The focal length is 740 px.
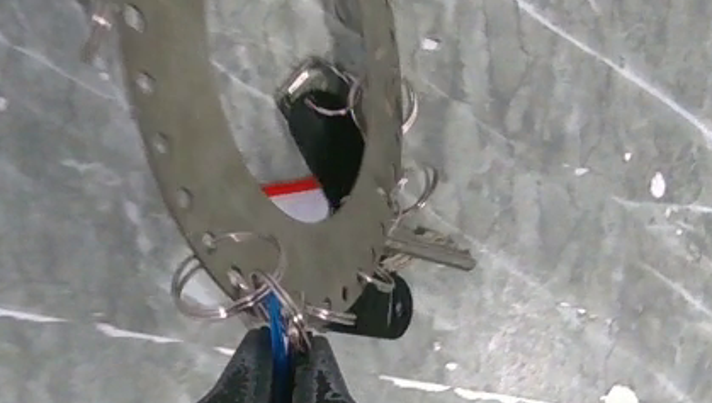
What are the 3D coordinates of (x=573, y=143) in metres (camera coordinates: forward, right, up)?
(0.261, 0.076, 0.020)

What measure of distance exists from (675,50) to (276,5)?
0.140 m

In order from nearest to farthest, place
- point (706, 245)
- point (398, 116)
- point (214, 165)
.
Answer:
point (214, 165)
point (398, 116)
point (706, 245)

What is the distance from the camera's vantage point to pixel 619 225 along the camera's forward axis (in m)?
0.264

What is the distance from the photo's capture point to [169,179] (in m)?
0.135

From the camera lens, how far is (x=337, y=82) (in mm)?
248

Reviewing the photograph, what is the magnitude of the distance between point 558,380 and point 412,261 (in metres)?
0.069

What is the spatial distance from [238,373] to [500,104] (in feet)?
0.562

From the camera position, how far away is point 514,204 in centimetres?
26.0

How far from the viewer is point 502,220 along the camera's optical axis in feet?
0.851

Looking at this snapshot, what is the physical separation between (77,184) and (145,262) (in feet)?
0.113

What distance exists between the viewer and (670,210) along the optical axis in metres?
0.266

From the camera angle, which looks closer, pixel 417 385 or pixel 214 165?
pixel 214 165

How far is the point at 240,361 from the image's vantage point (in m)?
0.121

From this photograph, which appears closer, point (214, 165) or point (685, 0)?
point (214, 165)

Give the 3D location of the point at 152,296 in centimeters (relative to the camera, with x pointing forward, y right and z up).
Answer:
(24.7, -7.0, -3.3)

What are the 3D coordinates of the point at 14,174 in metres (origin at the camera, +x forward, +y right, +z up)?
(0.242, -0.115, 0.009)

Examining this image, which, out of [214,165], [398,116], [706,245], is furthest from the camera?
[706,245]

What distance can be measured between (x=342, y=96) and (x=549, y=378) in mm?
124

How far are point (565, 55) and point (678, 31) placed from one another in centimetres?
4.2

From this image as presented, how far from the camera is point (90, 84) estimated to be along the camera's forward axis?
9.61 inches

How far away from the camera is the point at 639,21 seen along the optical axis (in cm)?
26.3
